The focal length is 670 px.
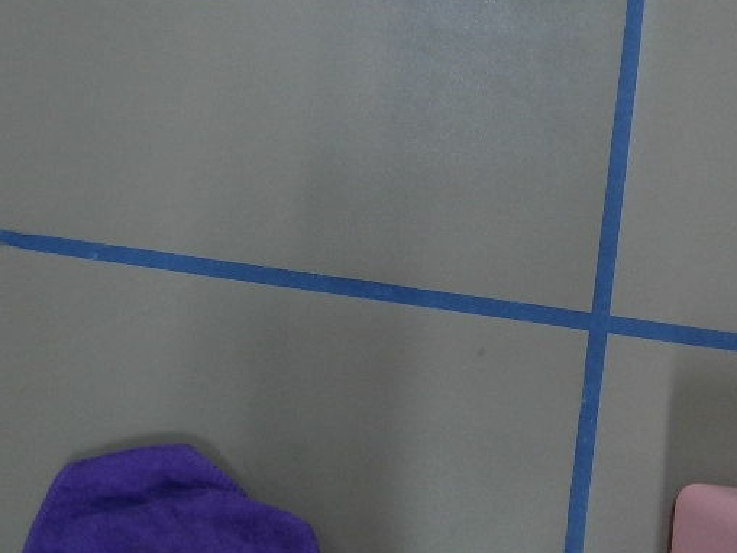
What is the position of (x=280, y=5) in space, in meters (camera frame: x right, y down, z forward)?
(-0.053, -0.163, 0.400)

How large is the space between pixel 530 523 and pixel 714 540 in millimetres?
97

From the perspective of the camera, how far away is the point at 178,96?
400 mm

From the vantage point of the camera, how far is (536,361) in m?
0.370

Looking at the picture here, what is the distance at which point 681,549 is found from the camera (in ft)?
1.106

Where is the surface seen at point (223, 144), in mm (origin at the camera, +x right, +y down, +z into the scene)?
(-85, -78, 396)

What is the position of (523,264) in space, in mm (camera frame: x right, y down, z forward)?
(88, -7, 375)

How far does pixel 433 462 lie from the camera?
14.59 inches

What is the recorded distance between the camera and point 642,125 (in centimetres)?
37.6

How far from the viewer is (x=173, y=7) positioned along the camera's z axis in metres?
0.406

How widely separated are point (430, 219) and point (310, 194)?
0.233 ft

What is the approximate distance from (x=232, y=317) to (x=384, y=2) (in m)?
0.207

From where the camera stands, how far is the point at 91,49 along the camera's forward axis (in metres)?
0.408

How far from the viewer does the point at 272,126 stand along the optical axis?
39.4 centimetres

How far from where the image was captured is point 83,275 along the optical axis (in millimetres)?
396

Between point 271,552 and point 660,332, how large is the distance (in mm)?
242

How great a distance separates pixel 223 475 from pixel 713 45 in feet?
1.214

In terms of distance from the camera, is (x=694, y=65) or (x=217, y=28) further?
(x=217, y=28)

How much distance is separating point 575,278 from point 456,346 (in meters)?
0.077

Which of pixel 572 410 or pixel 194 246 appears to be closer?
pixel 572 410
